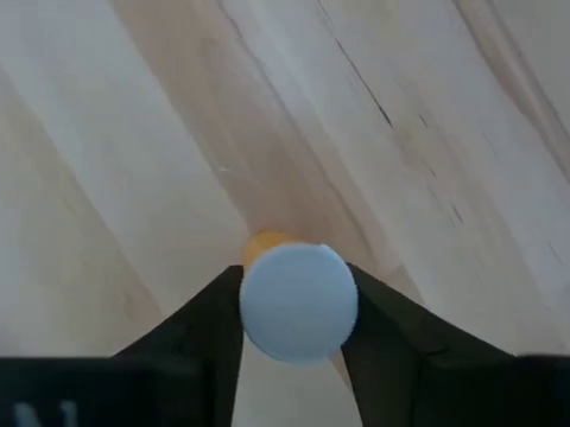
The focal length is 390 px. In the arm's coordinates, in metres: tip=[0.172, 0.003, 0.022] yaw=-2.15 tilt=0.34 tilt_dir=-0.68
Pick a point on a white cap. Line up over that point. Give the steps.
White cap: at (298, 294)
Spot straight below the gripper: (287, 280)
Offset right in the image ~ -0.002 m
Offset up in the image ~ 0.003 m
Image right, in the arm's axes = (cos(yaw), sin(yaw)) = (cos(-2.15), sin(-2.15)) = (-0.547, -0.837)
Image up, in the arm's axes = (-sin(yaw), cos(yaw)) = (0.837, -0.547)
Move = offset right * image right + offset up * image up = -0.002 * (-0.547, -0.837) + 0.003 * (0.837, -0.547) = (0.004, 0.000) m
New position = tip + move = (0.172, 0.003) + (0.004, 0.000) = (0.176, 0.003) m
Length of the move = sqrt(0.004**2 + 0.000**2) = 0.004 m
Lined up already (within 0.02 m)? 0.004 < 0.02, so yes
